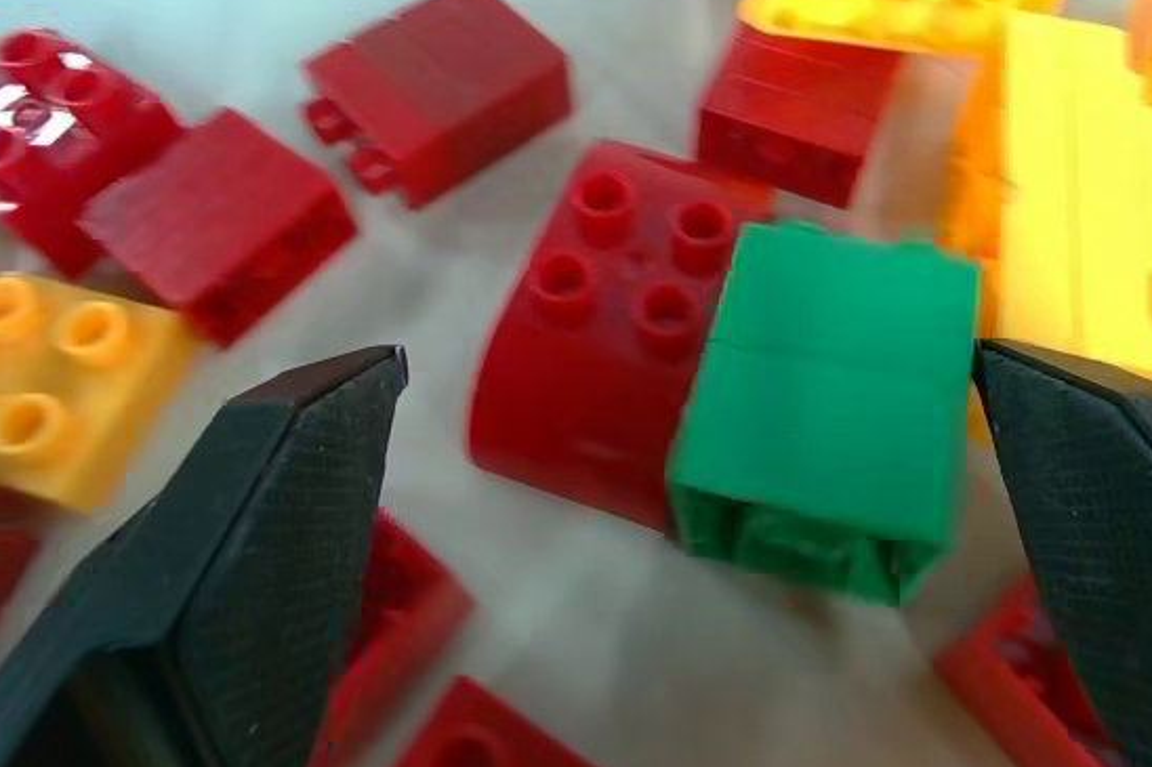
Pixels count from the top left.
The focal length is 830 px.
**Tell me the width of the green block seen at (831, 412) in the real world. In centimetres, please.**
3 cm

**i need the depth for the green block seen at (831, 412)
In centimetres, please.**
9 cm

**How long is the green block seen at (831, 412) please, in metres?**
0.04 m

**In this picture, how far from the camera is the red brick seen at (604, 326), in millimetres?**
111 mm

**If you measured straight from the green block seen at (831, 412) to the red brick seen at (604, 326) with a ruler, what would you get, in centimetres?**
3 cm

